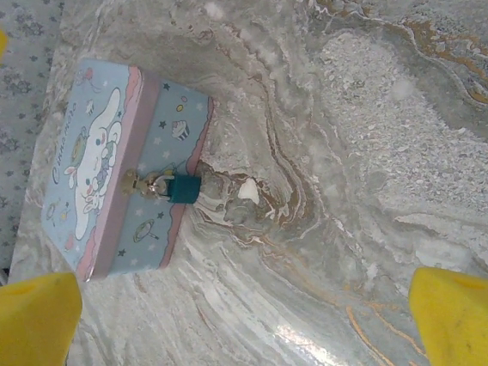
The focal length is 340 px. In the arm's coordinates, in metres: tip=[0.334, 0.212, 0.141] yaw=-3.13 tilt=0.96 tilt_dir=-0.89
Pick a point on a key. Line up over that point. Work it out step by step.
Key: at (155, 185)
Going straight down, the gripper lands at: (394, 264)
Offset right in the image ≈ -0.166 m
Offset up in the image ≈ 0.062 m
Image right, in the arm's axes = (cos(yaw), sin(yaw)) = (cos(-3.13), sin(-3.13)) = (-1.000, -0.012)
Image up, in the arm's axes = (-sin(yaw), cos(yaw)) = (0.012, -1.000)
Move = offset right × image right + offset up × image up = -0.166 × (-1.000, -0.012) + 0.062 × (0.012, -1.000) = (0.167, -0.060) m
Goal = tip + move = (0.334, 0.212) + (0.167, -0.060) = (0.501, 0.152) m
Distance to move = √(0.167² + (-0.060)²) = 0.177 m
Lined up already (within 0.02 m)? 0.177 ≥ 0.02, so no
